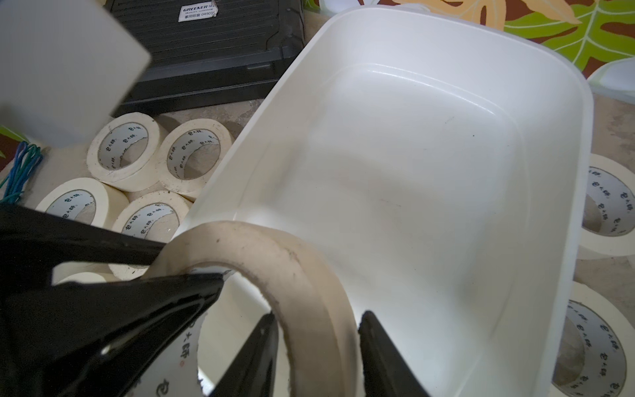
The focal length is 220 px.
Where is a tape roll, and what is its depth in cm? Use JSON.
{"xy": [133, 127], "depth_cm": 36.3}
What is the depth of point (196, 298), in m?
0.108
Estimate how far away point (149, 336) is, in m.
0.100
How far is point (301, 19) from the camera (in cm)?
36.6
